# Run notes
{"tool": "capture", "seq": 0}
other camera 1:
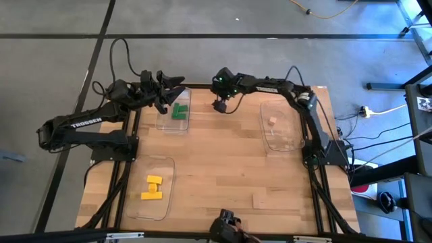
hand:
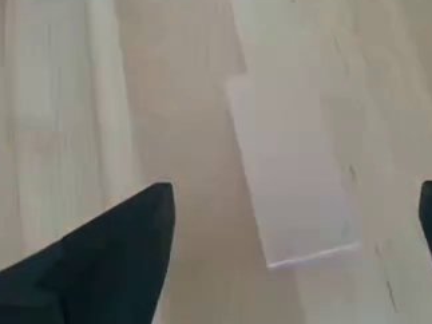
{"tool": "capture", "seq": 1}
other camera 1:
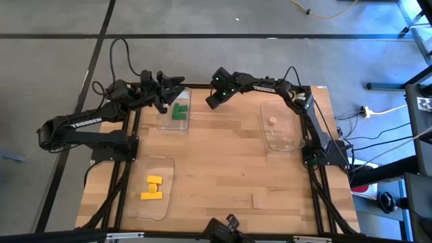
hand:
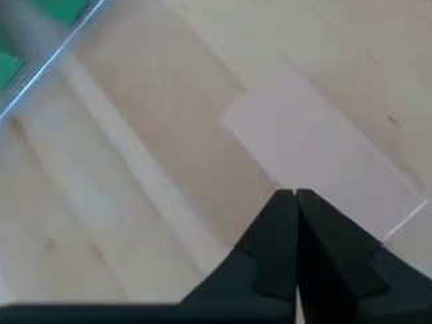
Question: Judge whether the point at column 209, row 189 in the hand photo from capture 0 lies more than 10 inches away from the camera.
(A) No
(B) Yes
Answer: A

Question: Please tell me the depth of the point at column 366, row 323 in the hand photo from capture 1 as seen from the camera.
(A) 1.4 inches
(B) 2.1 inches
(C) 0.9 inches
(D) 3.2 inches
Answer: B

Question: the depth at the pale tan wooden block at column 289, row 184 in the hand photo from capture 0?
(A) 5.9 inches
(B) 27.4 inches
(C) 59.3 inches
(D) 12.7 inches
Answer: A

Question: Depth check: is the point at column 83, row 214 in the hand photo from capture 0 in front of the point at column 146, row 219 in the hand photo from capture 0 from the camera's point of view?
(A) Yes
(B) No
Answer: B

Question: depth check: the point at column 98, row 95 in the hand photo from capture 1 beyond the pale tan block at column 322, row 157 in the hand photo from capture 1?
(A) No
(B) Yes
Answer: B

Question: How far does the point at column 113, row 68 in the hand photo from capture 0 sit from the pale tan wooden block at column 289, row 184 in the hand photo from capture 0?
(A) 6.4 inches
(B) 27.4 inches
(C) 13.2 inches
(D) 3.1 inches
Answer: D

